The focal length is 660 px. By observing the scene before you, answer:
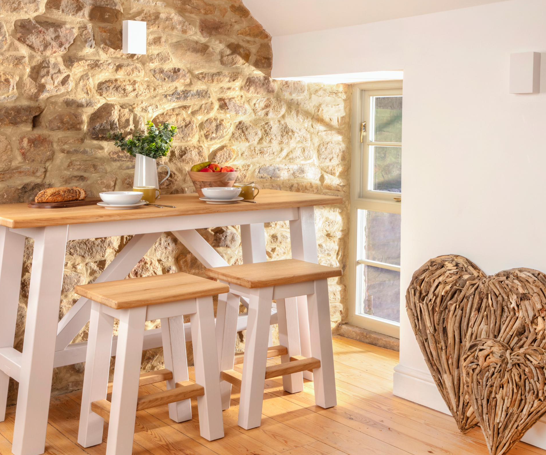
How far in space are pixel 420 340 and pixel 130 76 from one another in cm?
176

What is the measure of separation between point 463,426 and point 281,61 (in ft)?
6.74

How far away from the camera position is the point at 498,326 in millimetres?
2424

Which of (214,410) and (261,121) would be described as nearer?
(214,410)

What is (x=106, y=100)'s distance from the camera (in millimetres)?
3016

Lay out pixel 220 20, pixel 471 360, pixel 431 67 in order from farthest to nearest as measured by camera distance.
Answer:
pixel 220 20 → pixel 431 67 → pixel 471 360

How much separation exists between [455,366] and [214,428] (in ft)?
3.11

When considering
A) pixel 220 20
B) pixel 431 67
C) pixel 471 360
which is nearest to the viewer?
pixel 471 360

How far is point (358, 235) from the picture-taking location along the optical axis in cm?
390

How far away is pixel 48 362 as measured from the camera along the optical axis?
2.40 metres

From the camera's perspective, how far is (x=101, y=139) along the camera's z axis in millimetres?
3014

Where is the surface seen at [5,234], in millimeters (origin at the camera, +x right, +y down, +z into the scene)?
(-1034, 27, 2561)

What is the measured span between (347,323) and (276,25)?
1.77 meters

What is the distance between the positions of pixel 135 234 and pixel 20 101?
0.77 metres

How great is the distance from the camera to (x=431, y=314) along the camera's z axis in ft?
8.59

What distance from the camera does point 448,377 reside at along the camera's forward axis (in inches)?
101

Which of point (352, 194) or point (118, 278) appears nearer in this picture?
point (118, 278)

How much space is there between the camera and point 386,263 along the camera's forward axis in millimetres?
3783

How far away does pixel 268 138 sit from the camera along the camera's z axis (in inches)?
142

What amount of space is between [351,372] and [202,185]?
1204mm

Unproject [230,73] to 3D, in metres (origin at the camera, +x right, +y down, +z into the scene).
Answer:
(-0.22, -0.79, 3.42)

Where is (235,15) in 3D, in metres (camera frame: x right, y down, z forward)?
(-0.19, -1.10, 3.43)

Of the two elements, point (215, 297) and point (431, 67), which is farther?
point (215, 297)
